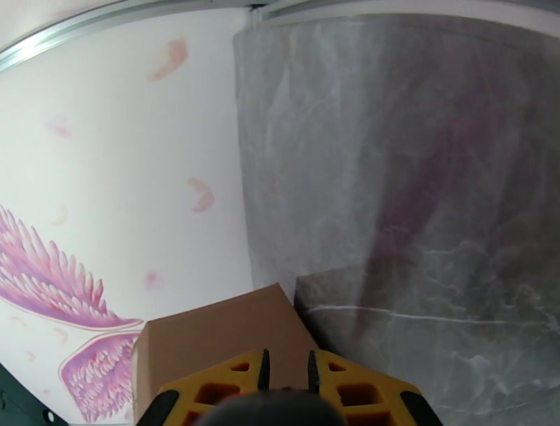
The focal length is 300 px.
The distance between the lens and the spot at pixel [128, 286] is 51.2 centimeters.
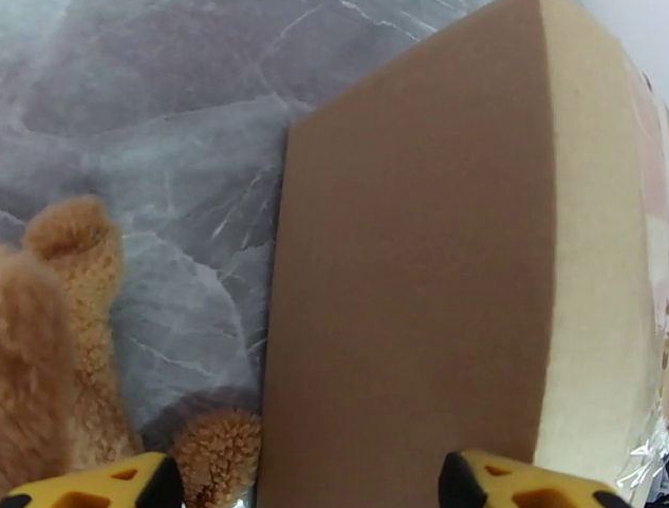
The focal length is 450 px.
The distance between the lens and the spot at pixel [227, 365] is 22.3 centimeters.
